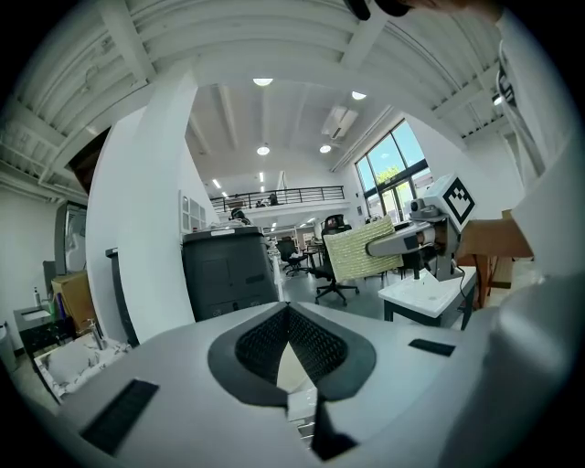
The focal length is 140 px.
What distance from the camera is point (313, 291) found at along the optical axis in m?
2.266

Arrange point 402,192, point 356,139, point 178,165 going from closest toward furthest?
point 178,165, point 402,192, point 356,139

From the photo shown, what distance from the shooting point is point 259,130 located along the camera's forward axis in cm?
467.5

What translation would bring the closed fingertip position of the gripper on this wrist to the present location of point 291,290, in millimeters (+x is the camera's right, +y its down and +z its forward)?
(51, 1036, 2397)

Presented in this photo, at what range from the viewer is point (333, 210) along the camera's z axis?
662.9 centimetres

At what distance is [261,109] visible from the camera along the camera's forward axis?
12.191ft

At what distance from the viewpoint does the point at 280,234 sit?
6.576 m

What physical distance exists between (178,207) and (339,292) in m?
2.416

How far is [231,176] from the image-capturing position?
5663 millimetres

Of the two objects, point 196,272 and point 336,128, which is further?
point 336,128

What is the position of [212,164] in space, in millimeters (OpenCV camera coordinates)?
(-3298, -2988, 5231)

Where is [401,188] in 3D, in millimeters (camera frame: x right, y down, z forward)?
(4079, -1597, 3994)

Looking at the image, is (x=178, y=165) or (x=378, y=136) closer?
(x=178, y=165)

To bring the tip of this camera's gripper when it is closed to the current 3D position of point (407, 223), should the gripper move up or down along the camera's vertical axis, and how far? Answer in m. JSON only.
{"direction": "up", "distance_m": 0.070}

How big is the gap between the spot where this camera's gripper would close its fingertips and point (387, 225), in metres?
0.182

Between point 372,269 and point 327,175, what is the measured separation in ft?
23.779

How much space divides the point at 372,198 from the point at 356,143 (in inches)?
96.50

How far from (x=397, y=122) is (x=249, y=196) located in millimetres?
6538

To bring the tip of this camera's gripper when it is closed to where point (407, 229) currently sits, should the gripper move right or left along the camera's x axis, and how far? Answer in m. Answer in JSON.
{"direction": "right", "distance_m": 0.170}

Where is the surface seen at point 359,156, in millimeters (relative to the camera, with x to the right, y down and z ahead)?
(3206, -3426, 5297)

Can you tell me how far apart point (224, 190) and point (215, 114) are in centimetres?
319.6

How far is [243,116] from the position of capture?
12.863ft

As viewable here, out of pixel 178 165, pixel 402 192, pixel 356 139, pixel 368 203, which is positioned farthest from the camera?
pixel 368 203

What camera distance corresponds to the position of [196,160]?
5017mm

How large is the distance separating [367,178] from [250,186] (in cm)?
532.0

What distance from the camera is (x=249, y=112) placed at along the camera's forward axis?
3.827 m

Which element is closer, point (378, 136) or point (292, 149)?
point (378, 136)
